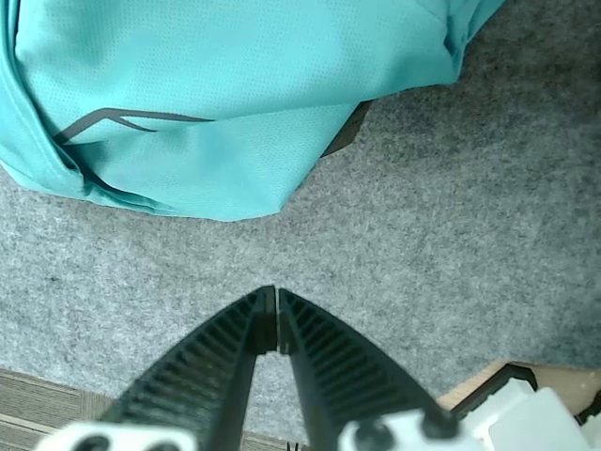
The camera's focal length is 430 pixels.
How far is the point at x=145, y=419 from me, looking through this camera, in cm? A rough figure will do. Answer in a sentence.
The point at x=145, y=419 appears at a camera distance of 8 cm.
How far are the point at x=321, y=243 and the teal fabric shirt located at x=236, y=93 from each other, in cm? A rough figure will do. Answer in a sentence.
A straight line from the point at x=321, y=243 to the teal fabric shirt located at x=236, y=93 would be 10 cm long.
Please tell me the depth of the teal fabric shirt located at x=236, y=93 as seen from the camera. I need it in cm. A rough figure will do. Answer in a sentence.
The distance from the camera to the teal fabric shirt located at x=236, y=93 is 16 cm.
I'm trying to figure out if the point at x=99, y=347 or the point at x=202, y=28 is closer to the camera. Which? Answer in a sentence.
Of the point at x=99, y=347 and the point at x=202, y=28, the one in front from the camera's view is the point at x=202, y=28.
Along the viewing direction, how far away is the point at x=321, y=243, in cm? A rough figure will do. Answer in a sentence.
Seen from the camera, the point at x=321, y=243 lies at a depth of 23 cm.
